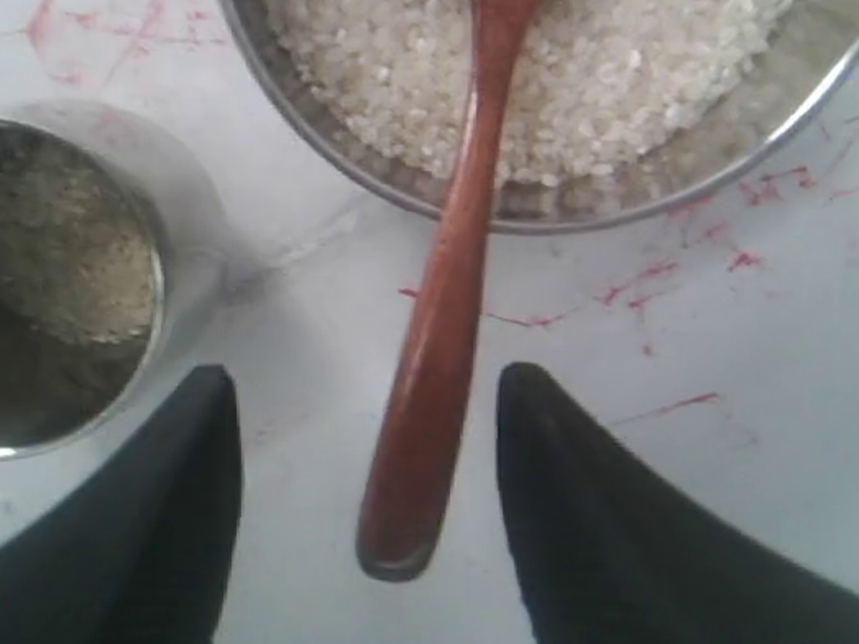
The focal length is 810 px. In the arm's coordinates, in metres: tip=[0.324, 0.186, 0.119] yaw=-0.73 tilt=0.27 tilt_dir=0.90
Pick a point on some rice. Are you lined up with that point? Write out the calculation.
Rice: at (378, 35)
Where the gripper would land: (357, 322)
Error right in the image ~ 0.003 m
Error up in the image ~ 0.073 m
Image right, in the arm's axes = (cos(yaw), sin(yaw)) = (cos(-0.73), sin(-0.73)) = (0.745, -0.667)
Image up, in the arm's axes = (-sin(yaw), cos(yaw)) = (0.667, 0.745)
Move = error right * image right + error up * image up = 0.003 * (0.745, -0.667) + 0.073 * (0.667, 0.745) = (0.051, 0.052) m
Target = tip + move = (0.324, 0.186) + (0.051, 0.052) = (0.375, 0.238) m
Distance to move = sqrt(0.051**2 + 0.052**2) = 0.073 m
Lined up (within 0.02 m)? 0.073 >= 0.02, so no
